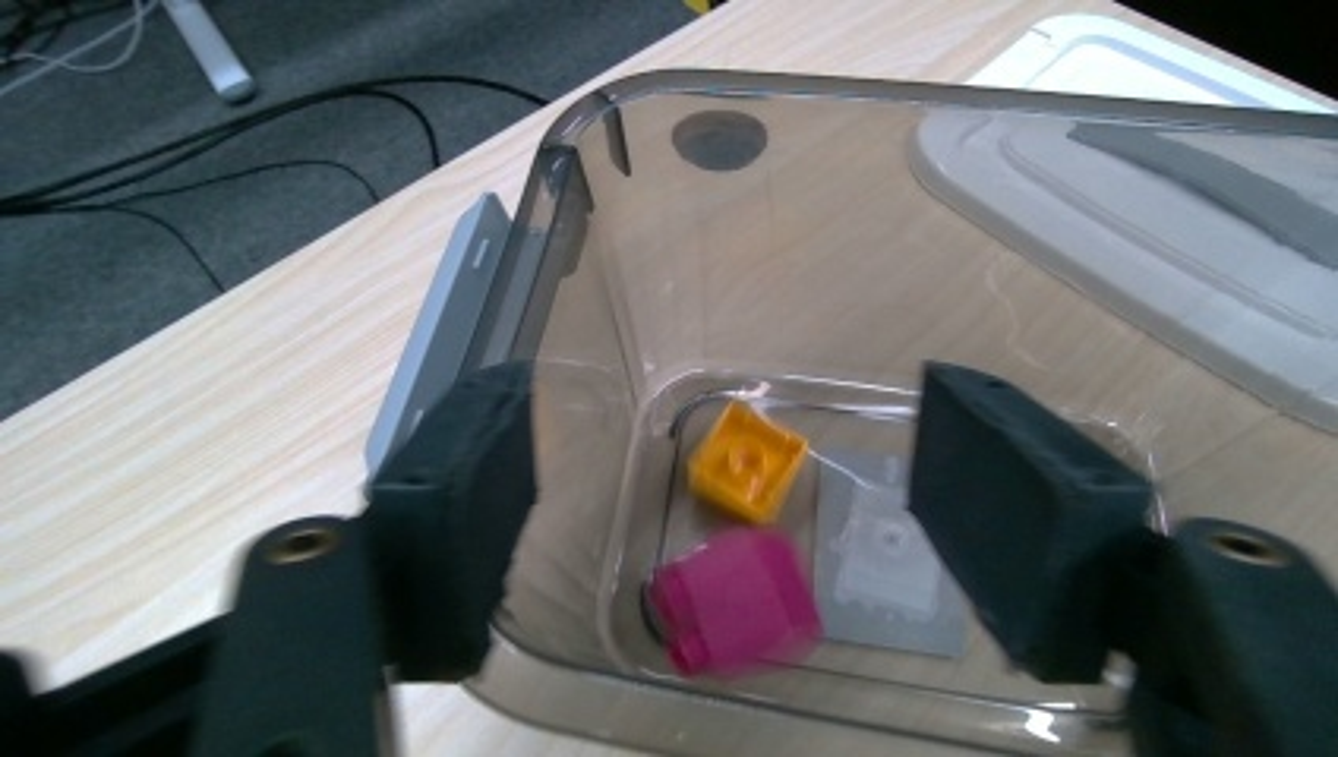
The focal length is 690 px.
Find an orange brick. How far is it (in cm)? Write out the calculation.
Position in the image: (746, 462)
Edges: (719, 509), (770, 421)
Apparent size = √((770 − 719)² + (509 − 421)²) = 102 px
Real size ≈ 3.6 cm
Distance = focal length × real size ÷ apparent size = 690 × 3.6 ÷ 102 = 24.4 cm
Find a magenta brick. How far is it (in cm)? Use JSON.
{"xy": [736, 604], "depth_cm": 21.1}
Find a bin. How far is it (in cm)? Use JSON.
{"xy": [566, 190], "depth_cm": 17.7}
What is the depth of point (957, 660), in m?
0.23
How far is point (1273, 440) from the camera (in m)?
0.26
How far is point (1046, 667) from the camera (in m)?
0.07
